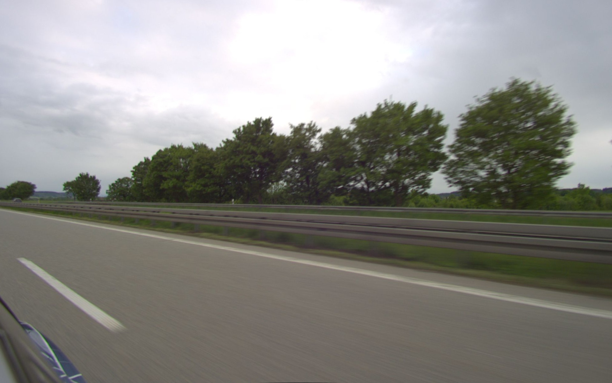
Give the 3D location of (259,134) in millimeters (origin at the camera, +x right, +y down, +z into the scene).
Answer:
(-5342, -6966, 40993)

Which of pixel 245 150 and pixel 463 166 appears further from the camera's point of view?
pixel 245 150

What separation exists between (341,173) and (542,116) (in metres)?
15.7

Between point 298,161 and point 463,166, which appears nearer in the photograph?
point 463,166

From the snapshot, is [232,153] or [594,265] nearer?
[594,265]

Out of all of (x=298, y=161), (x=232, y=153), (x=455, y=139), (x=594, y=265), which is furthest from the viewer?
(x=232, y=153)

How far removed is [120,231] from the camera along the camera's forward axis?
44.8 feet

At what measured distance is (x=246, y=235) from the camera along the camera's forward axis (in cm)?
1141

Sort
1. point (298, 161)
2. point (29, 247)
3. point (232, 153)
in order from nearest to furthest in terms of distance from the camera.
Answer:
point (29, 247), point (298, 161), point (232, 153)

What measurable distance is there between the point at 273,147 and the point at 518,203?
25.5m

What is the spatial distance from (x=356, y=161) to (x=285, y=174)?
12.7m

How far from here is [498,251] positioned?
18.5 feet

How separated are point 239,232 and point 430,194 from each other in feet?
83.6

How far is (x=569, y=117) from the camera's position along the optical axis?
22.7m

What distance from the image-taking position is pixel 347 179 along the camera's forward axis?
30.6 meters

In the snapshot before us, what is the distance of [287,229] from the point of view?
9025 mm

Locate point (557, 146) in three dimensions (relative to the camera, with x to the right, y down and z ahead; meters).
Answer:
(17.27, -2.83, 21.42)

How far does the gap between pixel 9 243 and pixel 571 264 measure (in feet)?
49.6

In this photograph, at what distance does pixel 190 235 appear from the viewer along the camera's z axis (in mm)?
11621

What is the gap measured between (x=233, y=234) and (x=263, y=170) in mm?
29282

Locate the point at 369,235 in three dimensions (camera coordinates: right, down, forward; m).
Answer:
(1.58, 1.00, 7.35)

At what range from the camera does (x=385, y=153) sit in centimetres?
2689

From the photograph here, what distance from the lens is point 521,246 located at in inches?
213
